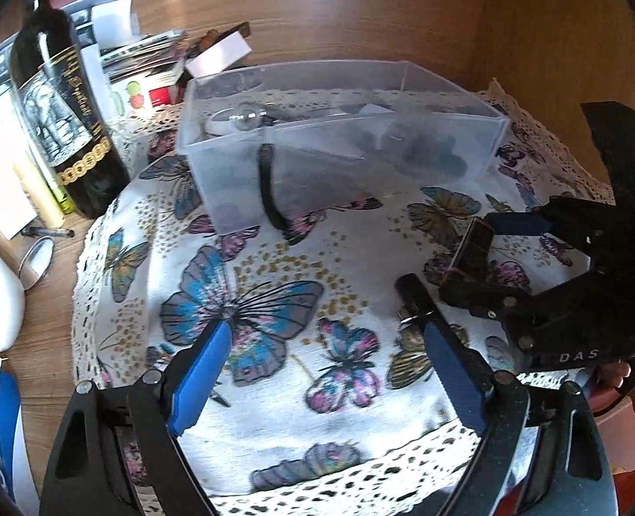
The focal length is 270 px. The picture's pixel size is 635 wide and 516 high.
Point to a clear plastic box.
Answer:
(339, 141)

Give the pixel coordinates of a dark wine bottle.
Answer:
[60, 106]

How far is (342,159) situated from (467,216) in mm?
116

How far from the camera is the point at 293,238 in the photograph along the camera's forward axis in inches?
6.87

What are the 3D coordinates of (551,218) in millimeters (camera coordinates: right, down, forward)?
(168, -27, 138)

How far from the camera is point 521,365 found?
8.6 centimetres

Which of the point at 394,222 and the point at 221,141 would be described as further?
the point at 394,222

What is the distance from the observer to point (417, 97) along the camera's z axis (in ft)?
0.87

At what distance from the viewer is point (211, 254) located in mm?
165

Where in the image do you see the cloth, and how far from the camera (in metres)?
(283, 425), 0.110 metres

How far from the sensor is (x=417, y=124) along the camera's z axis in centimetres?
15.1

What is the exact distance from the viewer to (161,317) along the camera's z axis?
5.35 inches

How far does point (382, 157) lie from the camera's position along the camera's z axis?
0.17m

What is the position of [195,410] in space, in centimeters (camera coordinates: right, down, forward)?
(-4.2, 5.2, 7.4)

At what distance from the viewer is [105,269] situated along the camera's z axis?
156mm

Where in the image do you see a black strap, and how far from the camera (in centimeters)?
(267,193), 14.3 centimeters

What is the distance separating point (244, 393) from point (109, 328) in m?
0.10

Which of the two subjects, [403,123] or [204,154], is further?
[403,123]

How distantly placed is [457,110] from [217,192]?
0.792 ft

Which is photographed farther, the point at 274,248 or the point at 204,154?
the point at 274,248

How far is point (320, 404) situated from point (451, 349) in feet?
0.23
